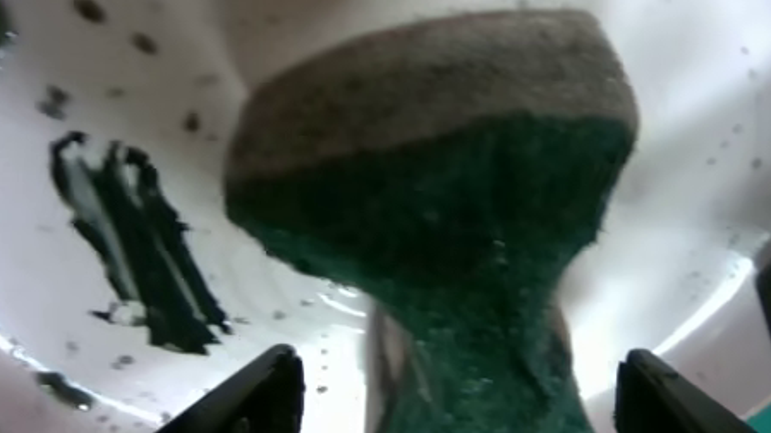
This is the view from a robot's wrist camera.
Input: Could you work out how far sideways the hand needs to shift to line up with the sponge near (x=443, y=193)? Reply in plain English.
Output: 0.001 metres to the left to line up with the sponge near (x=443, y=193).
Input: For the tool to point directly at the sponge near (x=443, y=193), does it move up or down in the camera picture? Reply in plain English.
Output: Up, in the image.
Input: Where along the depth axis is the sponge near (x=443, y=193), counting from the camera? Reply in plain English.
Output: It's about 0.069 metres away.
